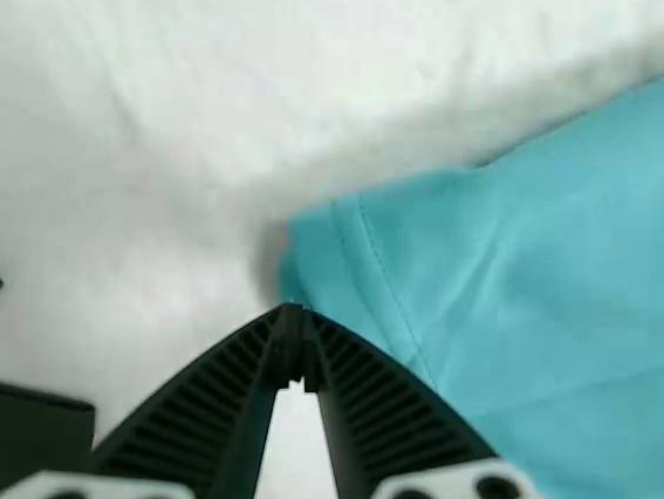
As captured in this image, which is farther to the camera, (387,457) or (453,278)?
(453,278)

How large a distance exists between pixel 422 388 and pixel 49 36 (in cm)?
11.7

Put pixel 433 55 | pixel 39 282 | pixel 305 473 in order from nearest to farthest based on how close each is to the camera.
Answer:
pixel 433 55 < pixel 39 282 < pixel 305 473

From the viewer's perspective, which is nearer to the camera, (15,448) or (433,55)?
(433,55)

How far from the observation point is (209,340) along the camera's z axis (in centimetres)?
16.4

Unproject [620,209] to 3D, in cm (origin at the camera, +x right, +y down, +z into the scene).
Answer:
(7.9, -1.1, 14.6)

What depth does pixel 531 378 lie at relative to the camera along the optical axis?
17.1 cm

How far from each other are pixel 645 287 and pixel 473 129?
0.239 ft

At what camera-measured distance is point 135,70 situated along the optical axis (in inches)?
5.10

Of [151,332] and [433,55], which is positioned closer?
[433,55]

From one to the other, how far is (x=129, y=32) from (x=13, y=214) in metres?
0.061

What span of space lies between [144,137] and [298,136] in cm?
4.0

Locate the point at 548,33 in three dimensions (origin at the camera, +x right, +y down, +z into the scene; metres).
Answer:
(0.051, -0.051, 0.126)

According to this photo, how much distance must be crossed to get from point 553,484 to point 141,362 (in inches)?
5.71

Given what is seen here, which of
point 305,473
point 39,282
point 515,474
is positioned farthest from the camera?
point 305,473

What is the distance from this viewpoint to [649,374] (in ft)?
0.559

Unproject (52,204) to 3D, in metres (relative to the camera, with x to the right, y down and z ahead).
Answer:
(-0.077, -0.012, 0.145)

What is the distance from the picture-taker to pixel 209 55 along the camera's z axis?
5.04 inches

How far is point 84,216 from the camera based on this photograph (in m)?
0.146

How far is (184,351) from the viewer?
0.544 ft

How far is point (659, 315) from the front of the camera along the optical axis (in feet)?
0.528

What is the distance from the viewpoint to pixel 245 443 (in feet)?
0.302
